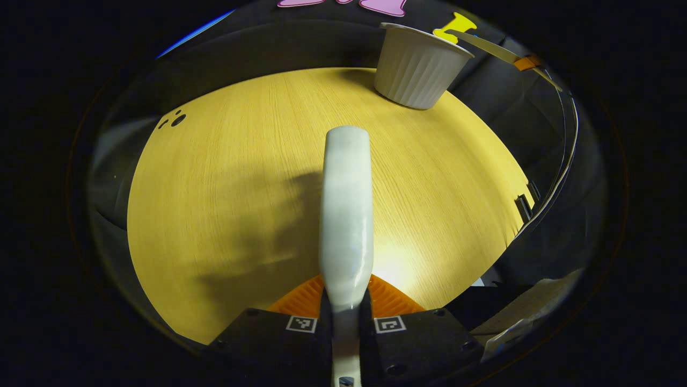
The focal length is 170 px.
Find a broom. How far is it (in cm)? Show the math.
Position in the image: (346, 215)
Endpoints: (319, 256), (373, 256)
Size in pixels = 373 - 319 = 54 px
Real size: about 3.3 cm
Depth = focal length * real size / size in pixels = 170 * 3.3 / 54 = 10.4 cm
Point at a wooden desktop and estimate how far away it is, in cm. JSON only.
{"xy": [225, 177], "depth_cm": 21.7}
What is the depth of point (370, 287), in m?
0.11
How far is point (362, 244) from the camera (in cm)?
10.0
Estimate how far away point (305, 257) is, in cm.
19.2
